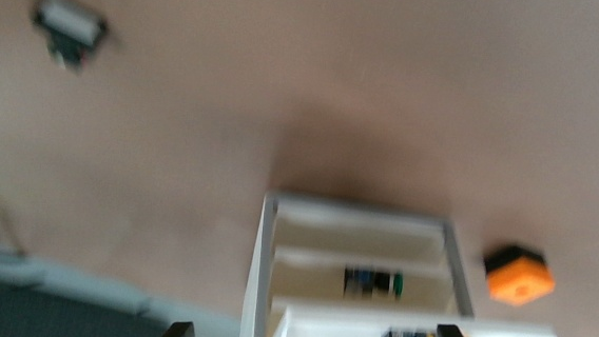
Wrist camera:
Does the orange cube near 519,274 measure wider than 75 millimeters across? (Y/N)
Y

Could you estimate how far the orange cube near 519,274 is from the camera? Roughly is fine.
The depth is 0.65 meters.

